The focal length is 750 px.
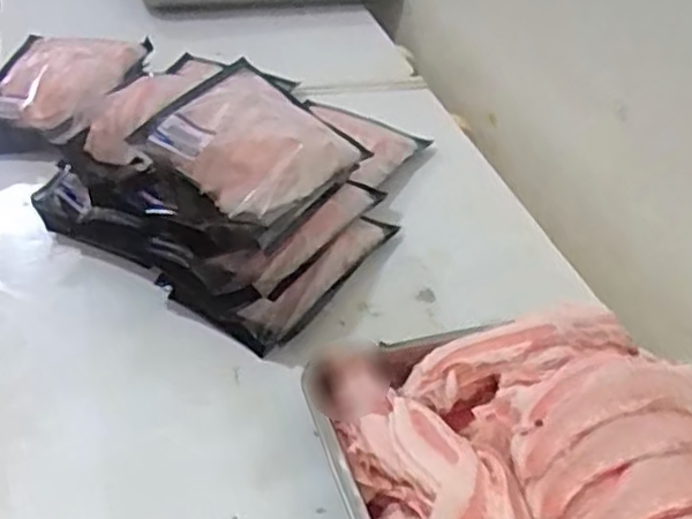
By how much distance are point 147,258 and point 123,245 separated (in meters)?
0.029

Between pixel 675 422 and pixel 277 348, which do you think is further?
pixel 277 348

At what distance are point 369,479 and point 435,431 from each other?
6.5 centimetres

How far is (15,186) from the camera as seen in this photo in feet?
2.936

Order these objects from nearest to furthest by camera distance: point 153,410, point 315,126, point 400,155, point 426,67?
point 153,410
point 315,126
point 400,155
point 426,67

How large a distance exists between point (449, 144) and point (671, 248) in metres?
0.294

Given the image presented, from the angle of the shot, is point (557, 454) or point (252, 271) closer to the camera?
point (557, 454)

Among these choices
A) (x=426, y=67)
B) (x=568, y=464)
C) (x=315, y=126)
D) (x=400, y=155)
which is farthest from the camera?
(x=426, y=67)

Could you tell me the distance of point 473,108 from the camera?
114.5cm

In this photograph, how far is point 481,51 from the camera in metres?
1.137

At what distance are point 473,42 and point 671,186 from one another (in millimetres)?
388

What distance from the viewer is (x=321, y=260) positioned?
0.776m

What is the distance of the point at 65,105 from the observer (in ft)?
3.051

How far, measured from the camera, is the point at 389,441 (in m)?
0.626

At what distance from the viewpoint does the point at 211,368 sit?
2.359 ft

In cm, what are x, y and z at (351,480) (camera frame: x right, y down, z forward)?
(0.3, 17.5, 61.5)

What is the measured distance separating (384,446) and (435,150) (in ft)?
1.633

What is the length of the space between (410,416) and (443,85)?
0.676 m

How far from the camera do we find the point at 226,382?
2.332 ft

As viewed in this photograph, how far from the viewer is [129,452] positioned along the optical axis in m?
0.642

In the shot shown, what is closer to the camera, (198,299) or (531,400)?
(531,400)

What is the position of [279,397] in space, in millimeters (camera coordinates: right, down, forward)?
(-62, 127, 704)

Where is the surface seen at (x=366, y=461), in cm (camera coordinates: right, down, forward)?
(1.5, 16.2, 62.1)
